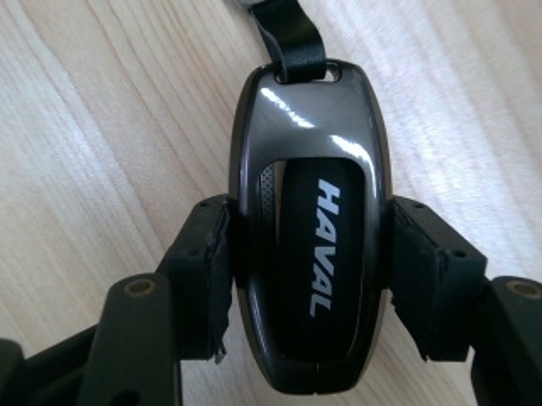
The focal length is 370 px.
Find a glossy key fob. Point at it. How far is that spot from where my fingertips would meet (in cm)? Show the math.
Where the fingertips would meet: pixel (306, 224), depth ≈ 11.2 cm
Glossy key fob: pixel (310, 193), depth ≈ 8.0 cm
Ahead = object depth - fingertip depth = 8.0 - 11.2 = -3.2 cm
Right of the fingertips ≈ -0.2 cm
Down from the fingertips ≈ -0.8 cm
Distance = √(ahead² + right² + down²) = √((-3.2)² + (-0.2)² + (-0.8)²) = 3.3 cm
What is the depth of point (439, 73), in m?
0.107
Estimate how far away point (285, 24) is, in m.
0.077
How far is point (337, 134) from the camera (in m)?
0.077
